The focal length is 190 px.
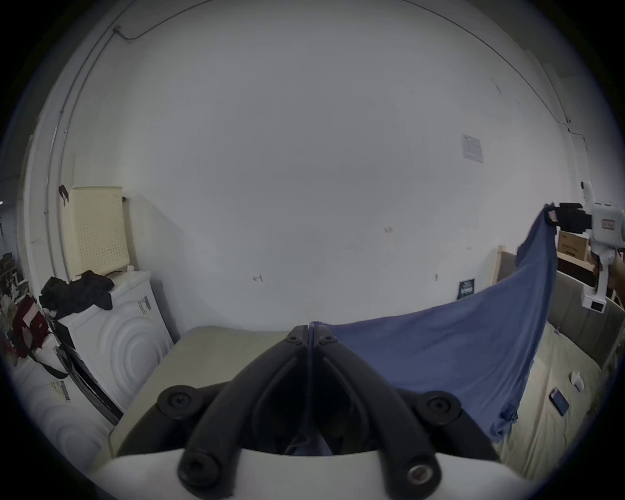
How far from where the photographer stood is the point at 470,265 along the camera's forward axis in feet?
3.017

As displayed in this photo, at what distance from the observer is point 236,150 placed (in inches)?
28.36

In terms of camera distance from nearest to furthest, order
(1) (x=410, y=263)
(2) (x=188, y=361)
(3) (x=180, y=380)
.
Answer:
(3) (x=180, y=380) < (2) (x=188, y=361) < (1) (x=410, y=263)

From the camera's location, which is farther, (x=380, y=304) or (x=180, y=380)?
(x=380, y=304)

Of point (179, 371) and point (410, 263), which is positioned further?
point (410, 263)

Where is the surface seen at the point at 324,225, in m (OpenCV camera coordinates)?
(0.051, -0.112, 0.820)

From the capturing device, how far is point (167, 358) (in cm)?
55.7

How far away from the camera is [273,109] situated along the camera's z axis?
2.236ft

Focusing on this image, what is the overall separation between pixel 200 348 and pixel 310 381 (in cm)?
86.6

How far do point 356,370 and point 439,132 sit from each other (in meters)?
1.188

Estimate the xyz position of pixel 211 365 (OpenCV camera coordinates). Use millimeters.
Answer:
(-415, 468, 583)

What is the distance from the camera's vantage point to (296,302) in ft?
2.936

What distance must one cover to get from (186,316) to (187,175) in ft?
2.615

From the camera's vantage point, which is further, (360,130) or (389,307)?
(389,307)

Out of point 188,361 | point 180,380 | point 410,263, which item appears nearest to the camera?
point 180,380

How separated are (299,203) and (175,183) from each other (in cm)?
65.9

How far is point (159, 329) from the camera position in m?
0.713

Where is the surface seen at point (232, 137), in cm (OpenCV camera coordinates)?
(-37.5, -52.7, 70.2)

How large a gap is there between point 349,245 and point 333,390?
797mm

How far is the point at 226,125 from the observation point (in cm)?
68.3

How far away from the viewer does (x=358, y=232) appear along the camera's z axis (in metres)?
0.835

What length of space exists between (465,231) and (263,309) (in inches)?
49.01

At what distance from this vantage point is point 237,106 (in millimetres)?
663
